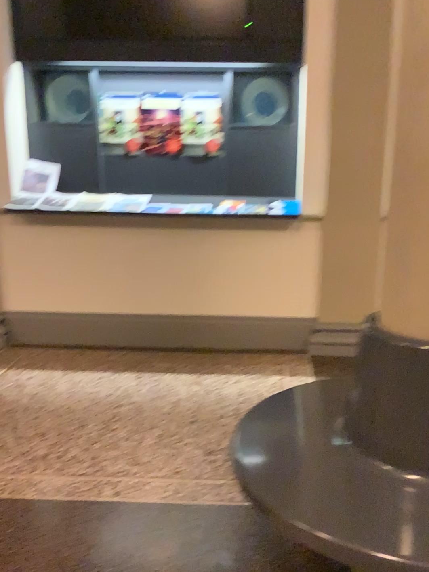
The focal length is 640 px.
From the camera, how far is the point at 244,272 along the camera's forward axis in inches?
180

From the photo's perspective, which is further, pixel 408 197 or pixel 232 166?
pixel 232 166

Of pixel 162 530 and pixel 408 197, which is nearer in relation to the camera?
pixel 408 197

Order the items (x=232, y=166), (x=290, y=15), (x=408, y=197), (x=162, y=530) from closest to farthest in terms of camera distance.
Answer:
(x=408, y=197)
(x=162, y=530)
(x=290, y=15)
(x=232, y=166)

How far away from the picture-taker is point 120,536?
2385mm

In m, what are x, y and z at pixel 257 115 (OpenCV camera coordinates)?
(0.31, -1.25, 4.77)

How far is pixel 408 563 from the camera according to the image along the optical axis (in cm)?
159

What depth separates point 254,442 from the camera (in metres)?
2.23

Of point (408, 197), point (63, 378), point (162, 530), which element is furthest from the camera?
point (63, 378)

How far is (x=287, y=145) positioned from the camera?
4.69 m

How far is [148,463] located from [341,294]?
207 cm

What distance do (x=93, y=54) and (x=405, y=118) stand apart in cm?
315

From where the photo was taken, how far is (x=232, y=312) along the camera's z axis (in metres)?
4.62

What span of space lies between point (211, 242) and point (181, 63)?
1.23 m

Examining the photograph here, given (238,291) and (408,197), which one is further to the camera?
(238,291)

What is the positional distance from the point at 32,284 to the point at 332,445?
3.10m

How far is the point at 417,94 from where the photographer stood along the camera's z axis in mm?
1836

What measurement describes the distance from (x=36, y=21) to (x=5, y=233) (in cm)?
144

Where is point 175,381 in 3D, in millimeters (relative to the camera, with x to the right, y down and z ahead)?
(-241, 592, 3957)

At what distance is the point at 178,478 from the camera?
9.26 feet

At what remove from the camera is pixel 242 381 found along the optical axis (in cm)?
395

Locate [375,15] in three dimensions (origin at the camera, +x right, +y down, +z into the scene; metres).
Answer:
(1.00, -1.68, 4.06)

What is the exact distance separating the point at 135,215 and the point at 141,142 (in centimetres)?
58
